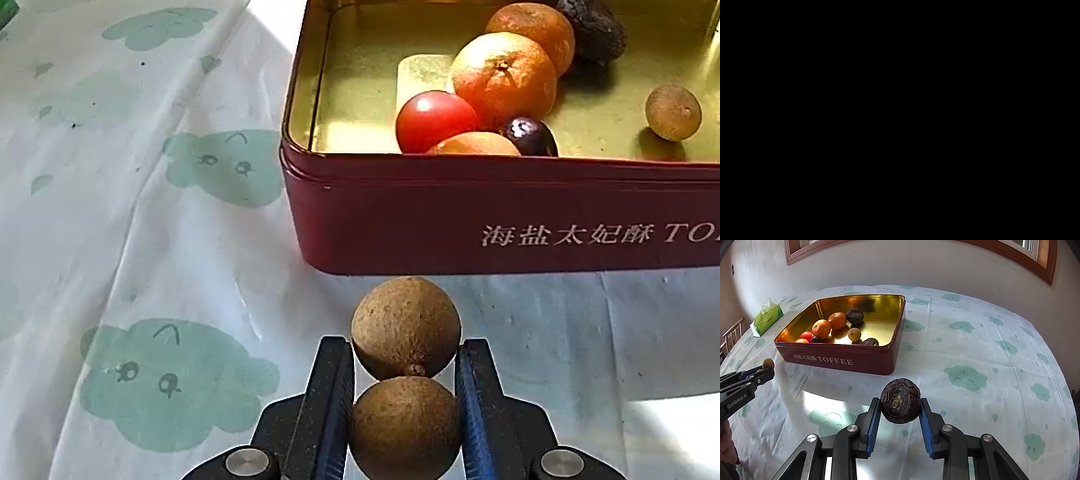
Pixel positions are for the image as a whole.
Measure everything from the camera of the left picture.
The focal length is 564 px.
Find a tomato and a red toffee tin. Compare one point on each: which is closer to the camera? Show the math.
Tomato: pixel (436, 121), depth ≈ 19.7 cm
Red toffee tin: pixel (582, 230), depth ≈ 16.8 cm
Compare the depths: 16.8 < 19.7
Answer: red toffee tin
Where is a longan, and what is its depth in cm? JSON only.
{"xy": [674, 112], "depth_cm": 21.5}
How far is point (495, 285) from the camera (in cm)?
18.2
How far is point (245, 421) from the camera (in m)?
0.149
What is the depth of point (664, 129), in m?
0.220
